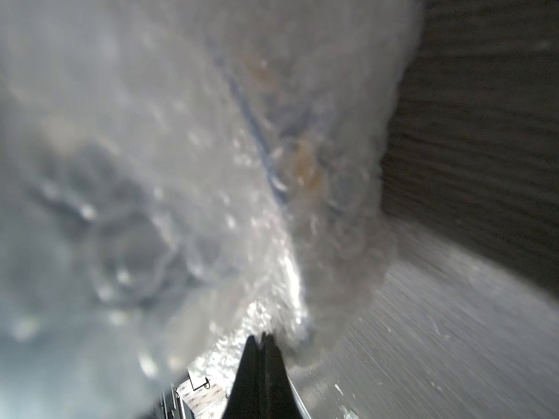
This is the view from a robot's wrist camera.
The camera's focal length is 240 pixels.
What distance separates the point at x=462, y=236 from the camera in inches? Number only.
2.9
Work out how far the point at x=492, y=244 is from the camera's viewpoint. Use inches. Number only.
2.7
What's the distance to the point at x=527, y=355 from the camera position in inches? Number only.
2.8
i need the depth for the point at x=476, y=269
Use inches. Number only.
2.9
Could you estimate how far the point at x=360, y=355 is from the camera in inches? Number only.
6.2
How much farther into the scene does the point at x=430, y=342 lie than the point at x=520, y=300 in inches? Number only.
1.3
